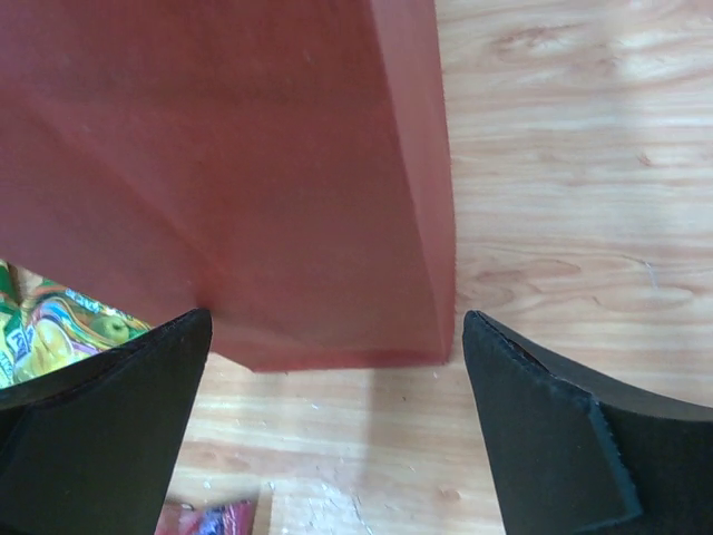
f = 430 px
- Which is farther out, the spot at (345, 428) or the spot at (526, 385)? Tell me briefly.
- It's the spot at (345, 428).
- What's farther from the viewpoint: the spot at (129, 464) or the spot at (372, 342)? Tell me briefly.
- The spot at (372, 342), I'd say.
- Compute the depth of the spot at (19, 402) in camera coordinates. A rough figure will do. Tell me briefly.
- Approximately 3 inches.
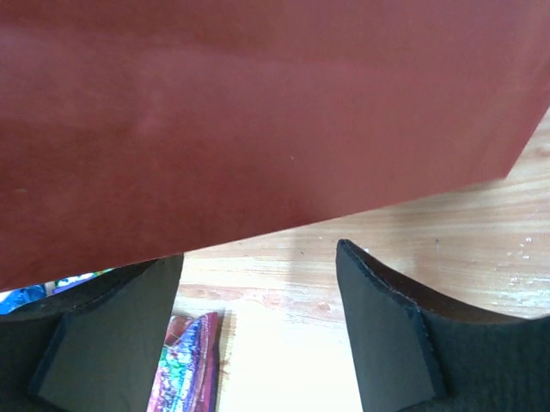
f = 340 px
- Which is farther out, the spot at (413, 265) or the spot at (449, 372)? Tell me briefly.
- It's the spot at (413, 265).
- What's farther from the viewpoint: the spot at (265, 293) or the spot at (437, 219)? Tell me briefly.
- The spot at (265, 293), I'd say.
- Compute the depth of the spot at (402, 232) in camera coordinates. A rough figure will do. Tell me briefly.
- Approximately 10 inches.
